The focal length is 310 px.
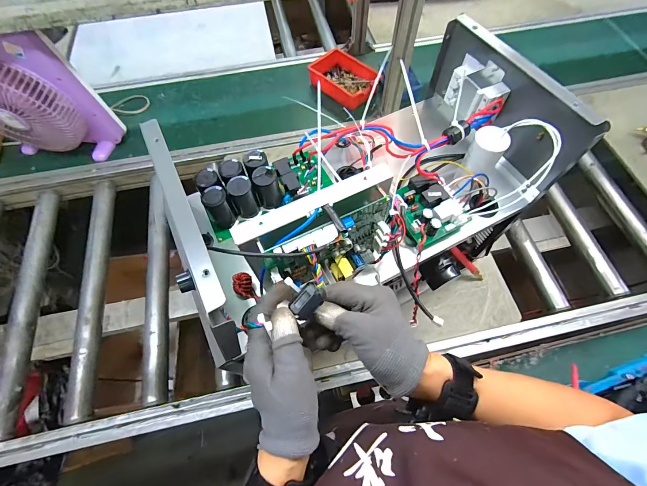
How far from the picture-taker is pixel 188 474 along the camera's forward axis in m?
1.225

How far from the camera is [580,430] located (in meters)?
0.269

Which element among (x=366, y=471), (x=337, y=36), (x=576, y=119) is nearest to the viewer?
(x=366, y=471)

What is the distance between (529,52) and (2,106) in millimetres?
1787

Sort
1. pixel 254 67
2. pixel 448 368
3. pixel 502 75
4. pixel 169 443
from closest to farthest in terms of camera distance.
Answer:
pixel 448 368 → pixel 502 75 → pixel 254 67 → pixel 169 443

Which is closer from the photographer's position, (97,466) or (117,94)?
(117,94)

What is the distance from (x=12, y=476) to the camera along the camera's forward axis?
83.1 cm

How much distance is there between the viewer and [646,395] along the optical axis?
52.6cm

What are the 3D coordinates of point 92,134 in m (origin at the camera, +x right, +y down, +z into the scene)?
(-0.609, -0.286, 0.821)

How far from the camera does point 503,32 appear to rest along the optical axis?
1.309 meters

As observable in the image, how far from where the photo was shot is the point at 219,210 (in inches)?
17.17

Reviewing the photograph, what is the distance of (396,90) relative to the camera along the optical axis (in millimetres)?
815

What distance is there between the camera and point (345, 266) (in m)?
0.376

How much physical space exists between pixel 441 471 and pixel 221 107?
103.0 cm

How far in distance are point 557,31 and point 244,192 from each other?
1.583 meters

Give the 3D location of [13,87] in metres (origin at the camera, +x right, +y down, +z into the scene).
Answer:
(-0.644, -0.322, 0.648)

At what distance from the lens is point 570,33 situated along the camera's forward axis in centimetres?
123.7

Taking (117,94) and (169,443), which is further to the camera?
(169,443)

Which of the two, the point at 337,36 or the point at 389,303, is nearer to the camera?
the point at 389,303

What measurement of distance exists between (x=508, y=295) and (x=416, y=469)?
58.5 cm

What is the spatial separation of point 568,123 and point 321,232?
0.348 metres

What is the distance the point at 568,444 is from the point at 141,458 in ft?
4.828

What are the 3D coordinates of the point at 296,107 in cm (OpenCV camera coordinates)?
(-8.2, -41.8, 95.5)
